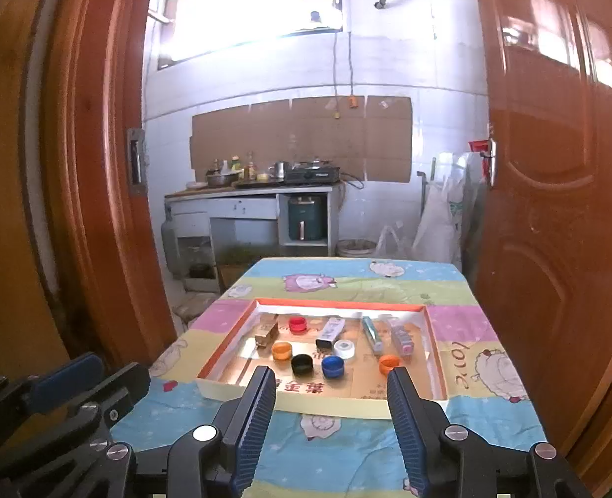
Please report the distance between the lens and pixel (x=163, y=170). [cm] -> 260.2 centimeters
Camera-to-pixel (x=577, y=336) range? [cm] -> 44.7 centimeters
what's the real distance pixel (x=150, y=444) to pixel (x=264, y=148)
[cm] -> 231.9 centimeters
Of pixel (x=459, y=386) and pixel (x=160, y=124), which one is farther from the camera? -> pixel (x=160, y=124)
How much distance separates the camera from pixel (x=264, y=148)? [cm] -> 234.3 centimeters
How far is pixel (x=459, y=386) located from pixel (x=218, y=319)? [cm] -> 42.2 centimeters
